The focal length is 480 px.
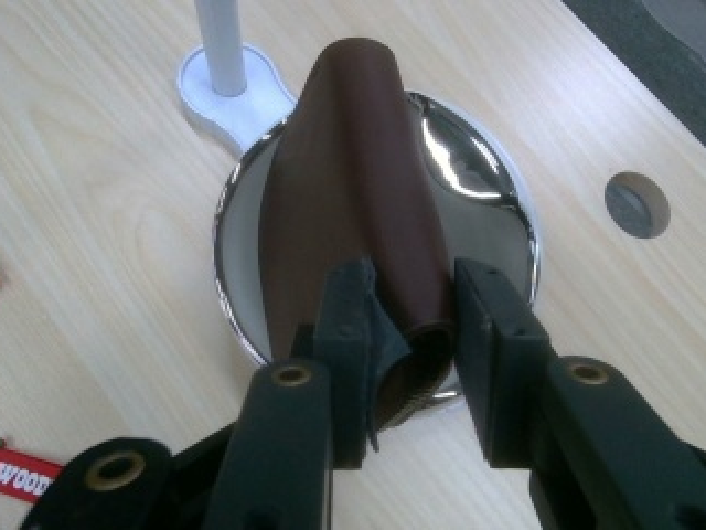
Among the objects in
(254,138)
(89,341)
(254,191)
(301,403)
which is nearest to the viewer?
(301,403)

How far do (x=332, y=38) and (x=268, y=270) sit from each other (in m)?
0.207

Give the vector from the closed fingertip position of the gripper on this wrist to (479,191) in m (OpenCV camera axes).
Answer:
(0.032, -0.032, 0.053)

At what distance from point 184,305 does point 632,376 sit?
0.260 meters

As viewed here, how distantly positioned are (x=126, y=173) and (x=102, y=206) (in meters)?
0.023

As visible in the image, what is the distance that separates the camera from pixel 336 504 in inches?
9.29

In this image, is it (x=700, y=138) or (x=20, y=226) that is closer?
(x=20, y=226)

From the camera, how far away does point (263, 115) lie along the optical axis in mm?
275

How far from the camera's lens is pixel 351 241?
100 millimetres

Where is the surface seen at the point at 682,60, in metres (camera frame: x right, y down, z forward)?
(0.907, -0.561, 1.279)

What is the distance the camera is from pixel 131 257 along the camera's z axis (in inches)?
10.11

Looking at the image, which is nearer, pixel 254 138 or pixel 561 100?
pixel 254 138

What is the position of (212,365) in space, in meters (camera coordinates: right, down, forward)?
(-0.071, 0.051, 0.247)

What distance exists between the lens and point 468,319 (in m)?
0.085

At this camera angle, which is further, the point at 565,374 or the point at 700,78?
the point at 700,78

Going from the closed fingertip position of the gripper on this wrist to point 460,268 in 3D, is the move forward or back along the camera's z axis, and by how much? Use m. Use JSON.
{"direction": "back", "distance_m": 0.017}

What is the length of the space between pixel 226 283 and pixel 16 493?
0.137 m

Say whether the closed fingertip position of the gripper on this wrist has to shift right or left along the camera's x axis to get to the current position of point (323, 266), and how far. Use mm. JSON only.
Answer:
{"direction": "left", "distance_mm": 19}

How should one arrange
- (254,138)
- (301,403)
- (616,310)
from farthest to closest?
(616,310) > (254,138) > (301,403)

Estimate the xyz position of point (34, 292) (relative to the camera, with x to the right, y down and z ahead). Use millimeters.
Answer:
(-161, 14, 245)

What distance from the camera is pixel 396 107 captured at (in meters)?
0.120

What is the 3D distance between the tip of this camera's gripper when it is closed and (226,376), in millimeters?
162

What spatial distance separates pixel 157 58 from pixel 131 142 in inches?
2.35

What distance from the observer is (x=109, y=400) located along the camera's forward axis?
236 millimetres

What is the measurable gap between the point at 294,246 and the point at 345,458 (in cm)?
8.1

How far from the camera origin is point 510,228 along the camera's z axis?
0.171 m

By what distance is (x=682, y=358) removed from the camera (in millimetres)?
289
